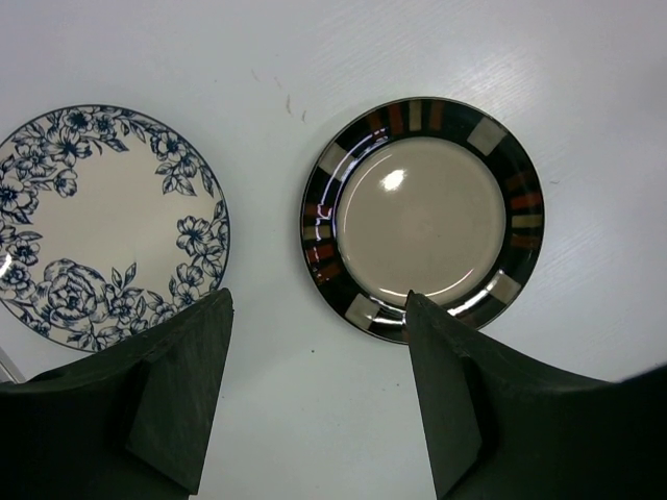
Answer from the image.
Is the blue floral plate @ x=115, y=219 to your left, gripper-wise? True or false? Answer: True
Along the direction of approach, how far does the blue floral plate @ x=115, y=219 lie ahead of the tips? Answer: 0.177 m
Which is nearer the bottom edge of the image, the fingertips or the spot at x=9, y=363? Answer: The spot at x=9, y=363
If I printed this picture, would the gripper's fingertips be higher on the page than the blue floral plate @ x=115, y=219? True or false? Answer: False
